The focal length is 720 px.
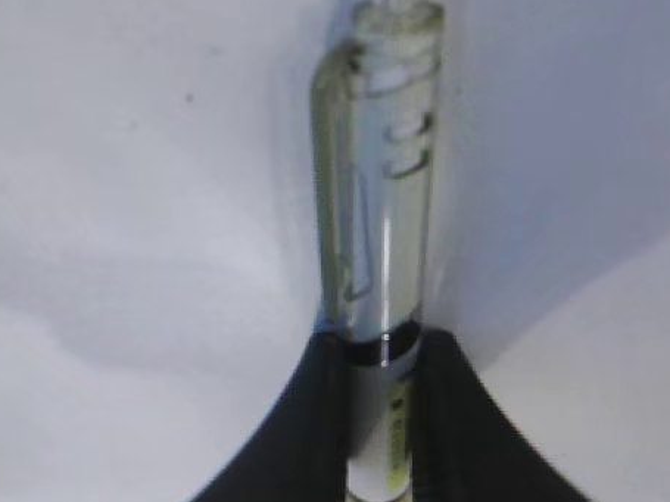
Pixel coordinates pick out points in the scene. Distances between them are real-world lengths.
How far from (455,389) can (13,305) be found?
71mm

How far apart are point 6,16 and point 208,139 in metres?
0.028

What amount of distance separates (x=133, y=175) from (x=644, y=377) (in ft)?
0.272

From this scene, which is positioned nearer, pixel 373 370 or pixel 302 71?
pixel 302 71

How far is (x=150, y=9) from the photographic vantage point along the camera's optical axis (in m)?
0.086

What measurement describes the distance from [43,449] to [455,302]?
8.4 cm

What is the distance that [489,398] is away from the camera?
0.311 feet

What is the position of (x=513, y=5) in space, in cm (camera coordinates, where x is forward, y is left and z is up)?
(8.0, -2.0, 2.8)

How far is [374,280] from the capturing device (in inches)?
3.97

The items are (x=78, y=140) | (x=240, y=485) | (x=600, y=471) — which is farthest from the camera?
(x=600, y=471)

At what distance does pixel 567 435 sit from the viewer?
12.3 centimetres

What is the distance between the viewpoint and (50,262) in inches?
4.44

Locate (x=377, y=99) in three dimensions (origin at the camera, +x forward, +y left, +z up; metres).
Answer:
(0.086, -0.005, 0.018)

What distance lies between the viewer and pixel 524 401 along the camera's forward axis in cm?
11.9

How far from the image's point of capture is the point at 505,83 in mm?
86

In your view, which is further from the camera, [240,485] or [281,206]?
[281,206]

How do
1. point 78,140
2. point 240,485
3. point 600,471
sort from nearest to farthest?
point 240,485, point 78,140, point 600,471

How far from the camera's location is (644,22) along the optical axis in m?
0.080

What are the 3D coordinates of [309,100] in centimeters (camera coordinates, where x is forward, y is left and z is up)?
(8.9, 0.3, 1.9)

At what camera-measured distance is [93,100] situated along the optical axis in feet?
0.311

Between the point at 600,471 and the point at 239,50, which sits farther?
the point at 600,471

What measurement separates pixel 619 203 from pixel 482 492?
0.043 meters

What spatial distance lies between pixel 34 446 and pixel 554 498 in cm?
10.3
